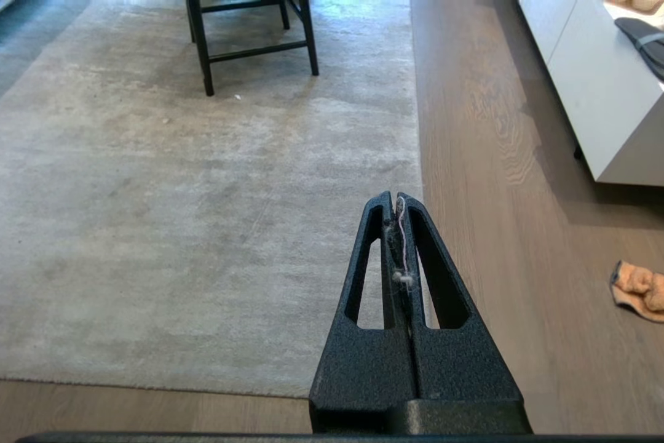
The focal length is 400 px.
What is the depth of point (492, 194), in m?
1.235
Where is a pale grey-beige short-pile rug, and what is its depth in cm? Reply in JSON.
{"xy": [166, 199], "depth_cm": 115.4}
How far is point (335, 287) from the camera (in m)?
1.020
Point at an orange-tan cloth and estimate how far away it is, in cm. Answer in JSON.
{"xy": [639, 285], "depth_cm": 102.9}
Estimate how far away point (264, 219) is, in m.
1.127
